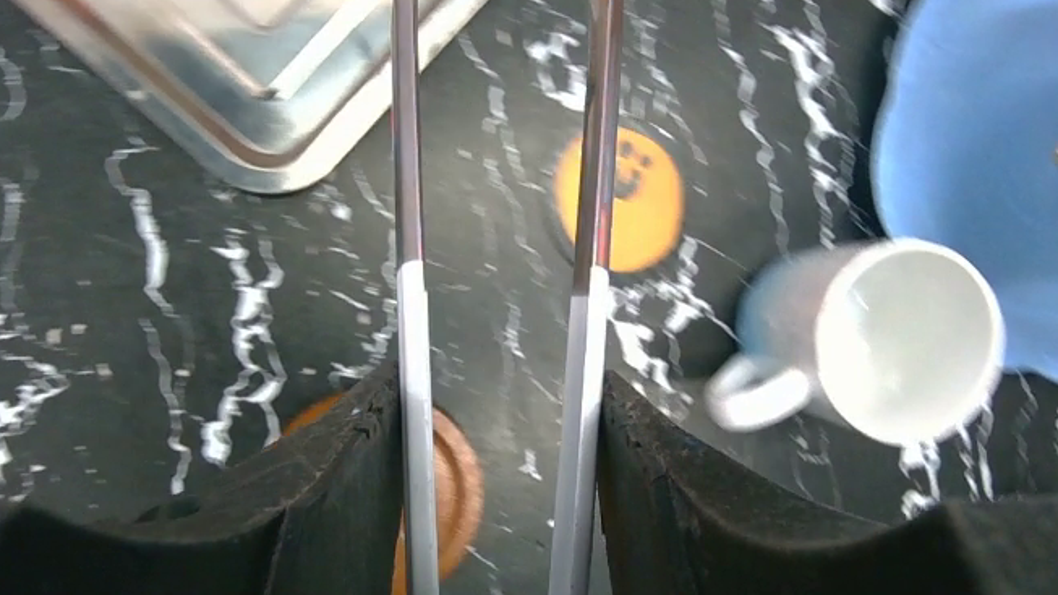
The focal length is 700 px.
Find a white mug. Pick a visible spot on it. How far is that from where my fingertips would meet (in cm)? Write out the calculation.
Where the fingertips would meet: at (499, 384), depth ~ 14.9 cm
White mug: at (869, 316), depth ~ 35.4 cm
Ahead = object depth - fingertip depth = 35.4 - 14.9 = 20.5 cm
Right of the fingertips ~ 18.4 cm
Down from the fingertips ~ -0.9 cm
Total distance = sqrt(ahead**2 + right**2 + down**2) = sqrt(20.5**2 + 18.4**2 + (-0.9)**2) = 27.6 cm
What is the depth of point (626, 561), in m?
0.101
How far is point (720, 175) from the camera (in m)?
0.378
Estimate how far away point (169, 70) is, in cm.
33.8
